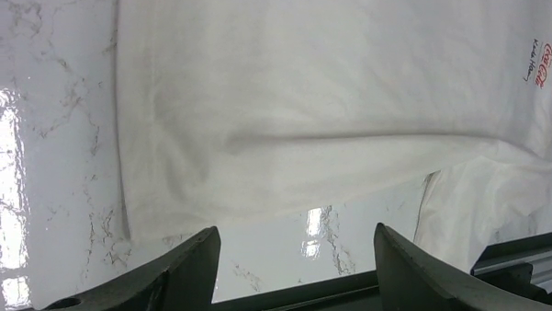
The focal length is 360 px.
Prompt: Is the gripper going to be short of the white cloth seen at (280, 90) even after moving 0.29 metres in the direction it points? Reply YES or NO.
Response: NO

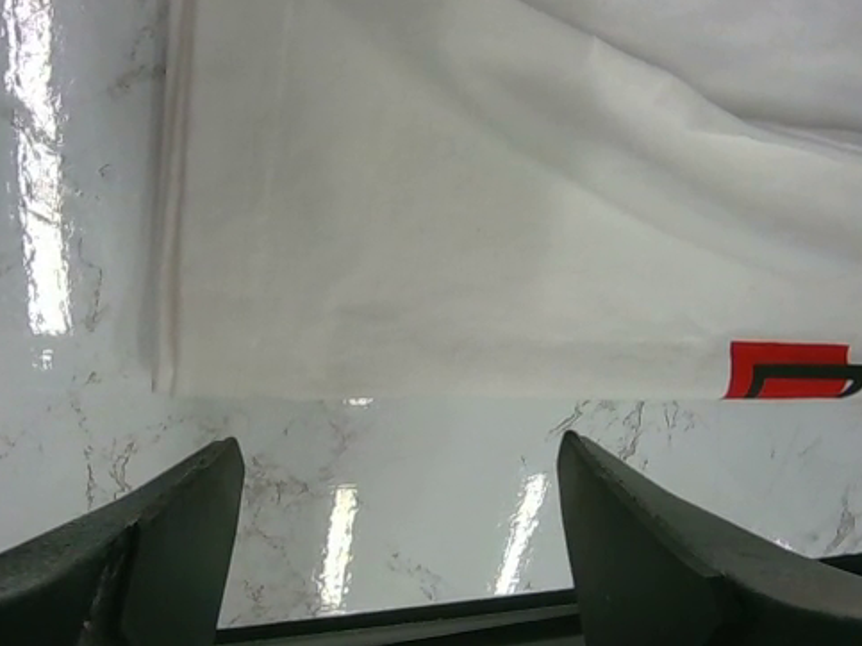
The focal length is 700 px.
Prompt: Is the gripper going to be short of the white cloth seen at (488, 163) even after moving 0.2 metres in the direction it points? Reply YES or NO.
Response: NO

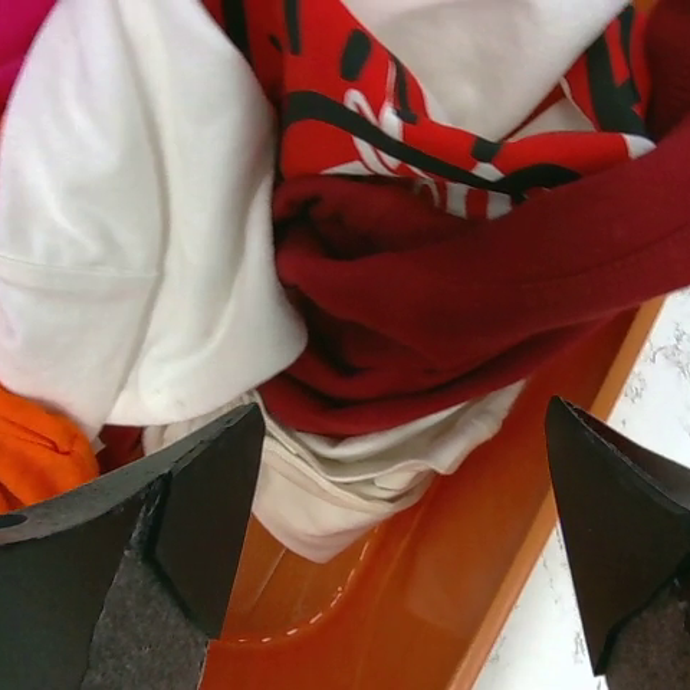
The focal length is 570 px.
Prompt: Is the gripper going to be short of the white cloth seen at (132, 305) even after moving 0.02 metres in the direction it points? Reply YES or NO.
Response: YES

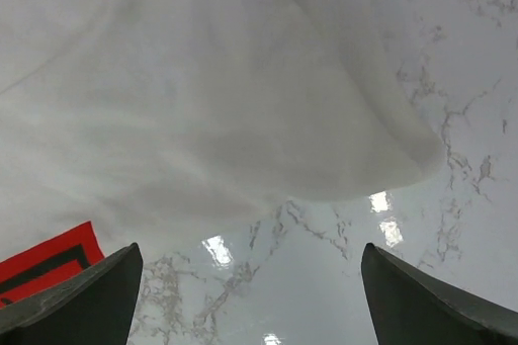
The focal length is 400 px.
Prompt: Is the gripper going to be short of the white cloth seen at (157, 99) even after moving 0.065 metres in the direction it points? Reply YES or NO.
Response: YES

